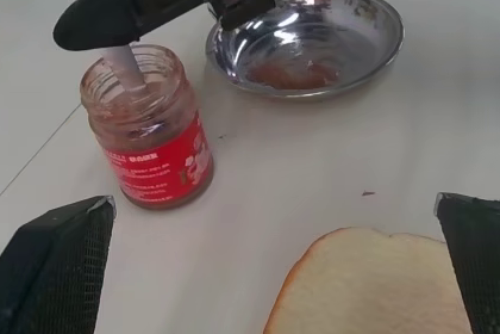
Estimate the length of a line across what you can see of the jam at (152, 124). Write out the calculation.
Physical size ≈ 5.2 cm
Edges: (100, 144), (197, 109)
Size in the image = √((197 − 100)² + (144 − 109)²) = 103 px
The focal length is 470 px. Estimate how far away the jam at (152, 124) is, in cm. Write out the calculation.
Distance = focal length × physical size / size in the image = 470 × 5.2 / 103 = 23.7 cm
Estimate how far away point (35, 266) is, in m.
0.068
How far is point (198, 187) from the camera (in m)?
0.264
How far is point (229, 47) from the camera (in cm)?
35.0
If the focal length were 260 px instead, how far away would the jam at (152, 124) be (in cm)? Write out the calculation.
Distance = focal length × physical size / size in the image = 260 × 5.2 / 103 = 13.1 cm
